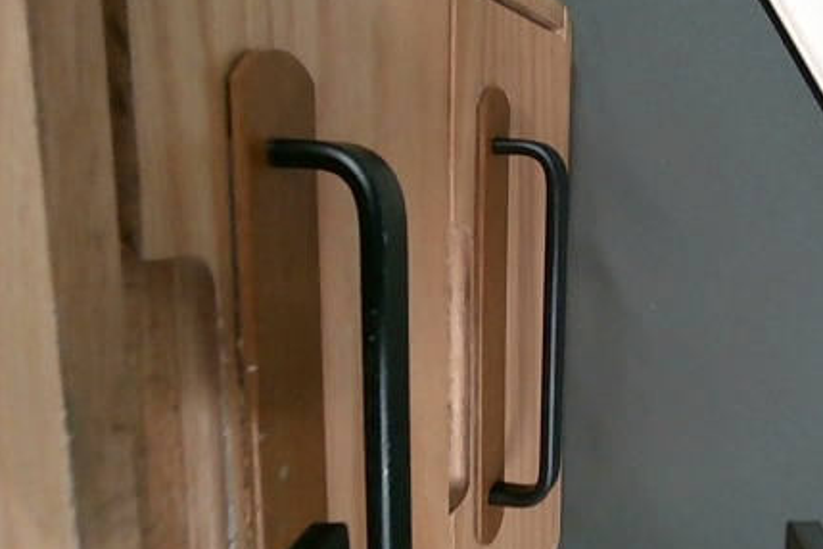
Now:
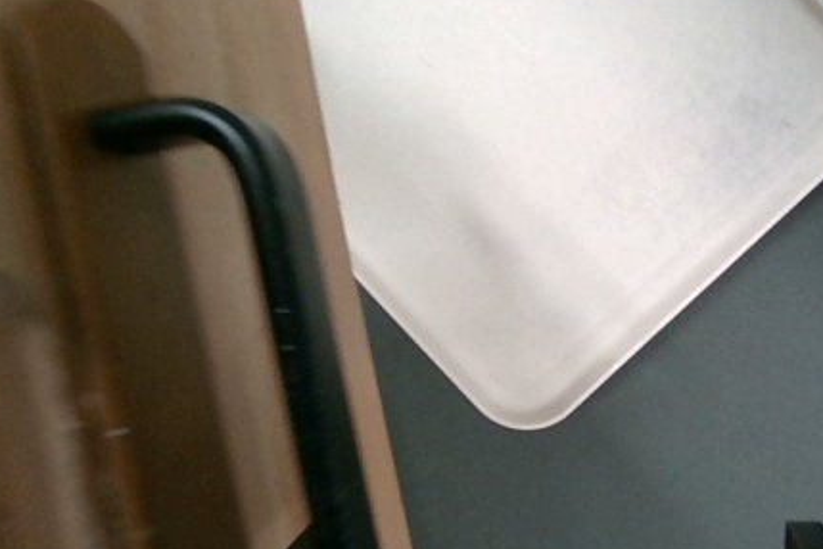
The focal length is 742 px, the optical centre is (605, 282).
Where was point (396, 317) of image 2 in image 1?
out of view
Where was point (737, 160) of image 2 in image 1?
out of view
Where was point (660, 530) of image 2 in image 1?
out of view
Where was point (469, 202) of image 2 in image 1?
out of view
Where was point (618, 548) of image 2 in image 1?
out of view
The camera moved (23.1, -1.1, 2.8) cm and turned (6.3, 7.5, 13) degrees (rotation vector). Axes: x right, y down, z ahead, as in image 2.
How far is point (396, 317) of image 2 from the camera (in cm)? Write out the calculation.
In image 1: out of view, so can't triangulate
Estimated depth ≈ 40.0 cm
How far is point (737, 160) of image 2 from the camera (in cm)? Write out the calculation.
In image 1: out of view, so can't triangulate
Estimated depth ≈ 38.0 cm
